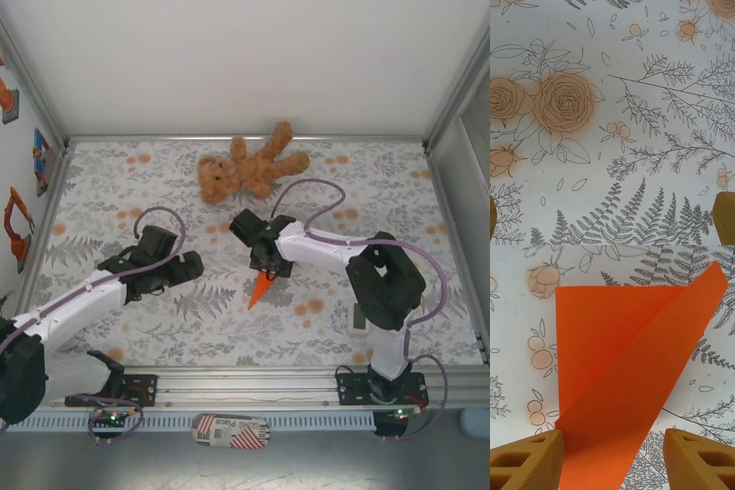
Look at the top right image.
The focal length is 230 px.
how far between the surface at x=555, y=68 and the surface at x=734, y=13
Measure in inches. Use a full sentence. Going straight from the surface at x=555, y=68 to the surface at x=734, y=13 covers 6.8 inches.
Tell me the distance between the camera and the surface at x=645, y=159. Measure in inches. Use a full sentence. The camera is separated from the surface at x=645, y=159 by 7.0 inches.
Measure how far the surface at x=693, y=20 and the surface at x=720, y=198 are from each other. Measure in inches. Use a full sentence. The surface at x=720, y=198 lies at a distance from the surface at x=693, y=20 of about 6.1 inches.
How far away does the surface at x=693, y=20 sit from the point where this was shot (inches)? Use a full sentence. The distance between the lens and the surface at x=693, y=20 is 7.6 inches.
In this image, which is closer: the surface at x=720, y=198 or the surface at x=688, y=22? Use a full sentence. In the depth comparison of the surface at x=720, y=198 and the surface at x=688, y=22, the closer one is the surface at x=720, y=198.
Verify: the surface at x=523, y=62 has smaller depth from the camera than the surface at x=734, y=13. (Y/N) Y
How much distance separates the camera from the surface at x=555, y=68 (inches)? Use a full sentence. Seen from the camera, the surface at x=555, y=68 lies at a depth of 5.9 inches.
